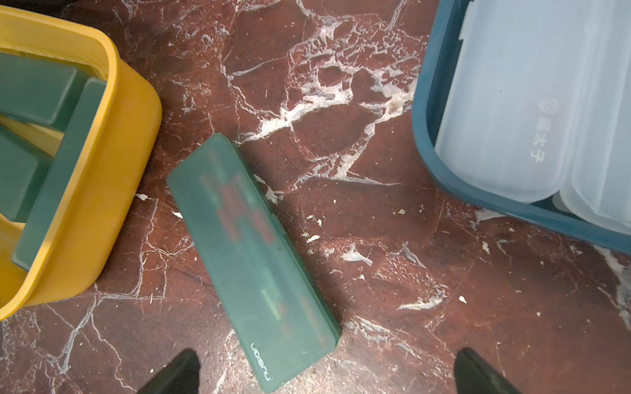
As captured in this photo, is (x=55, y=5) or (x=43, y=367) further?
(x=55, y=5)

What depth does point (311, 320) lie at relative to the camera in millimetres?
199

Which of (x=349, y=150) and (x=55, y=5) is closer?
(x=349, y=150)

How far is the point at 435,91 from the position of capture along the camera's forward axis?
0.552 ft

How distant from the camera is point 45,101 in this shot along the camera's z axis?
12.34 inches

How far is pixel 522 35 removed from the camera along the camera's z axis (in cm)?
17.5

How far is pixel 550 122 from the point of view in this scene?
0.160m

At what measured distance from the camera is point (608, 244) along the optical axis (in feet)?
0.405

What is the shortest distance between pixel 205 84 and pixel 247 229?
167 millimetres

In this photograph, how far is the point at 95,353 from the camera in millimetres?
274

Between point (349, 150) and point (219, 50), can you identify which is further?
point (219, 50)

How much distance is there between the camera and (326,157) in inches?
9.82

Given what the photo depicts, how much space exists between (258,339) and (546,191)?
0.699 feet

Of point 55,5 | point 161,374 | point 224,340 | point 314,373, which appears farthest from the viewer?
point 55,5

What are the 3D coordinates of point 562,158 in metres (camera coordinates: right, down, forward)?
(0.144, -0.021, 0.154)

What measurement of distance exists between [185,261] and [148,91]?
0.524 ft

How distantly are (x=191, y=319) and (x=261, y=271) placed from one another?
3.79 inches

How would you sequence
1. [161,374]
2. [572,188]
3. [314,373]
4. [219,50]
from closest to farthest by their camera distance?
[161,374]
[572,188]
[314,373]
[219,50]

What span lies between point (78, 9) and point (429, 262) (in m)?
0.524

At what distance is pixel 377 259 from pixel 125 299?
0.253 metres

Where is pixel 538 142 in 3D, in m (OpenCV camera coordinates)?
(0.133, -0.030, 0.159)

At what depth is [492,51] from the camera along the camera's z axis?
17.8 centimetres

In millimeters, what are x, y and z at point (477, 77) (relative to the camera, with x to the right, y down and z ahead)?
(106, -72, 177)
